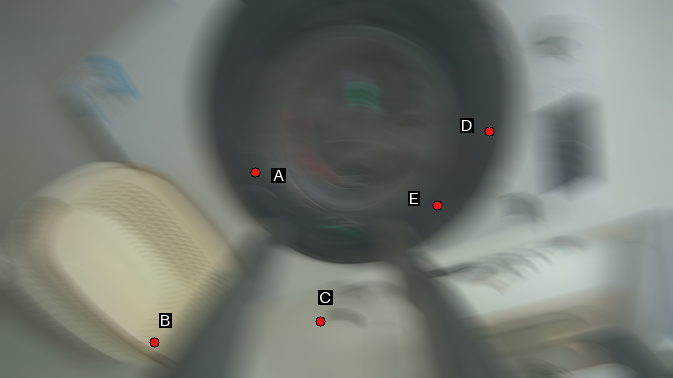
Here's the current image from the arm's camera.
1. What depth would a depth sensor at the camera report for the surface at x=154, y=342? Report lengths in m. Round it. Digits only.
0.44
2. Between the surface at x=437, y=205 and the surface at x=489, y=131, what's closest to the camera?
surface at x=489, y=131
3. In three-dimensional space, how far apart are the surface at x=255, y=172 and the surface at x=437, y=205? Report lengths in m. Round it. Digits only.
0.31
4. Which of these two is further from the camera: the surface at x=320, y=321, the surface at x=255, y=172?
surface at x=320, y=321
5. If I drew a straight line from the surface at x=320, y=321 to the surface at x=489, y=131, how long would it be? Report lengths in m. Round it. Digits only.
1.02
